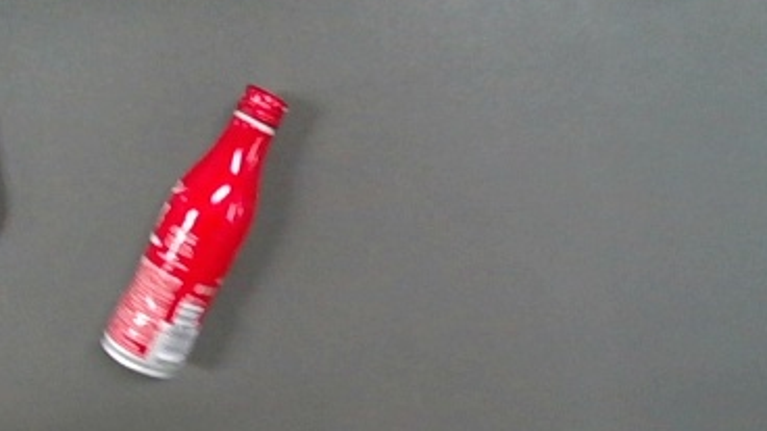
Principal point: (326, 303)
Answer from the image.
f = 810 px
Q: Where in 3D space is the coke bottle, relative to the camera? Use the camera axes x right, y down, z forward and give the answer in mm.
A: (-79, -39, 473)
